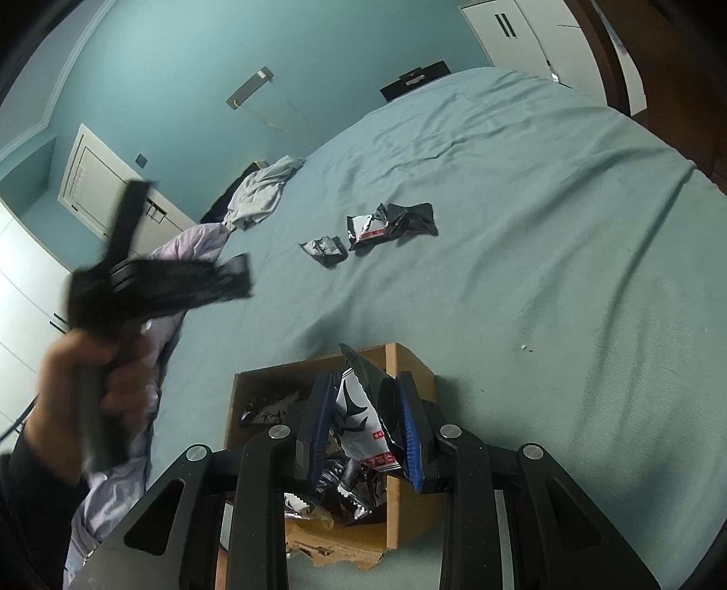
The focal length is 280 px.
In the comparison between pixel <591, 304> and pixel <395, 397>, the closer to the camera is pixel <395, 397>.
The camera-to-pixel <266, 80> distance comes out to 1.190 meters.
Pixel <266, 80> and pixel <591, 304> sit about 1.879 meters from each other.
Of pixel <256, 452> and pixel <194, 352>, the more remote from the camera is pixel <194, 352>.
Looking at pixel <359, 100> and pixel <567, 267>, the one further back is pixel <359, 100>.
